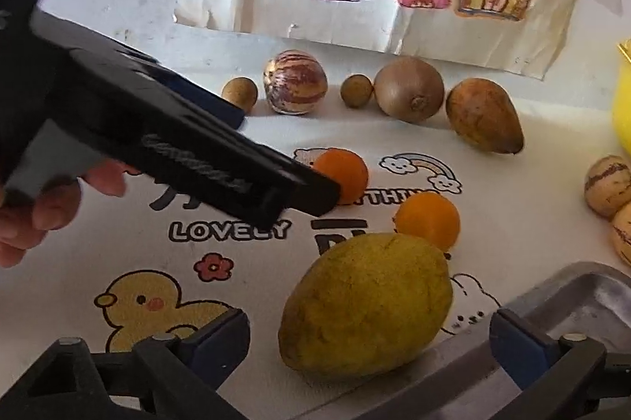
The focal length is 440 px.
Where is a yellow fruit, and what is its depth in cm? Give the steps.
Pixel: (372, 302)
Edge pixels: (282, 316), (452, 293)
Size in pixels = sqrt((452 - 282)^2 + (316 - 293)^2) = 172 px
True size ≈ 6.7 cm
Depth = focal length * true size / size in pixels = 440 * 6.7 / 172 = 17.1 cm
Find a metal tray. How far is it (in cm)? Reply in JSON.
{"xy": [453, 387], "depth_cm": 18.4}
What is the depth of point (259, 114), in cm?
31.7
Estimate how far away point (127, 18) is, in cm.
30.0
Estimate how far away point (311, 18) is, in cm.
33.1
